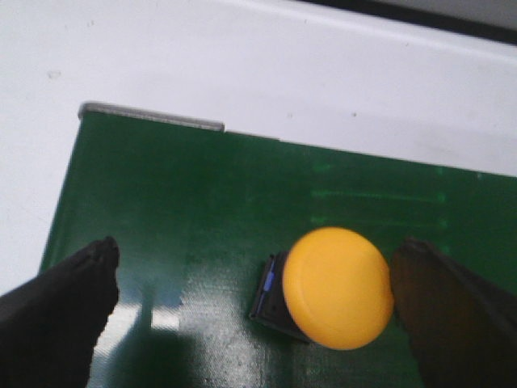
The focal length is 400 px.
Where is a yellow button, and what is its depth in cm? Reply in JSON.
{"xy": [338, 286], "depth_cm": 11.9}
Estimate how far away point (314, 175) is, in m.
0.23
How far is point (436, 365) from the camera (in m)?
0.08
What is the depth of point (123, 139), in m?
0.21
